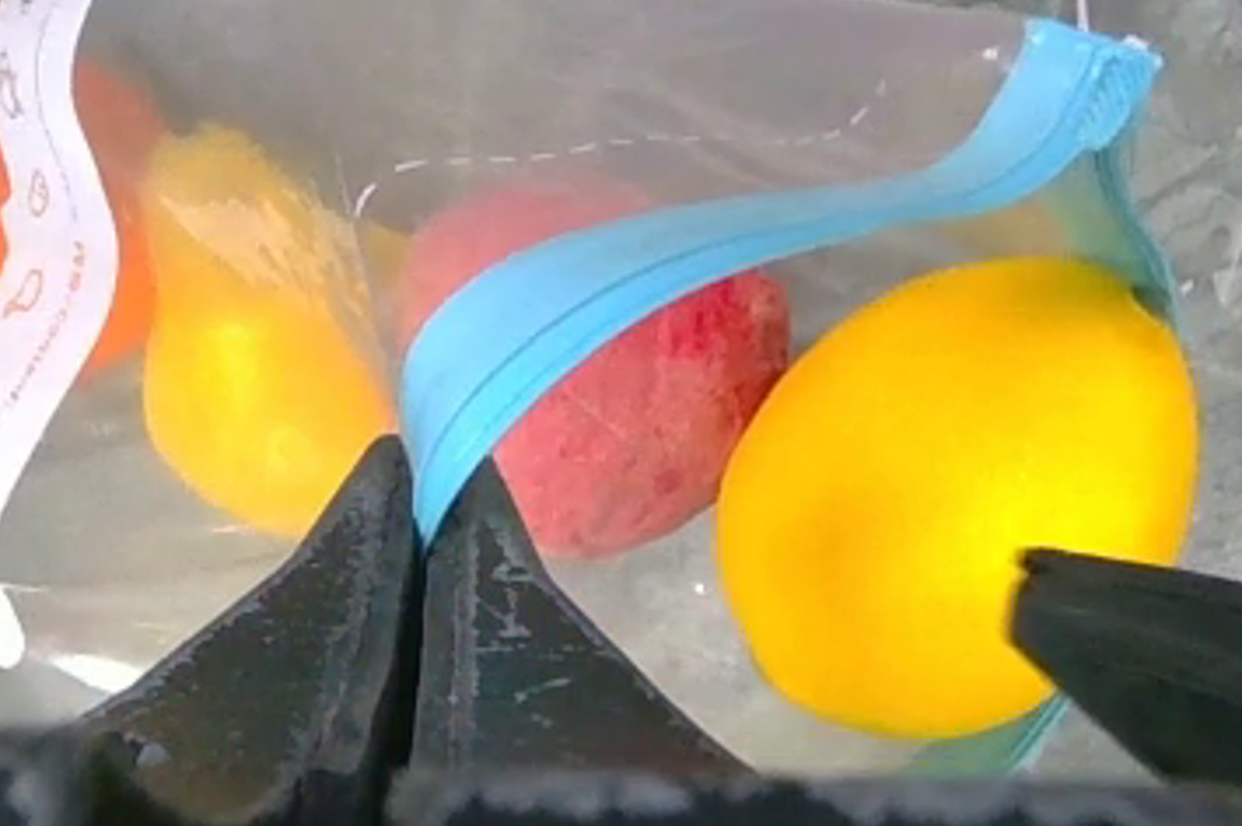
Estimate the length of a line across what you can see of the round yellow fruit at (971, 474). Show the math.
Real size ≈ 7.9 cm
Edges: (778, 683), (1132, 300)
Apparent size = √((1132 − 778)² + (683 − 300)²) = 522 px
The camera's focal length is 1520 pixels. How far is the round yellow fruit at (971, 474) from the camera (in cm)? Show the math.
Distance = focal length × real size ÷ apparent size = 1520 × 7.9 ÷ 522 = 23.0 cm
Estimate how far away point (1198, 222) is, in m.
0.334
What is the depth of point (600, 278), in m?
0.131
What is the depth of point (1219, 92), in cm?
33.0
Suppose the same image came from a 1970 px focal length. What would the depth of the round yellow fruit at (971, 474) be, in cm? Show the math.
Distance = focal length × real size ÷ apparent size = 1970 × 7.9 ÷ 522 = 29.8 cm
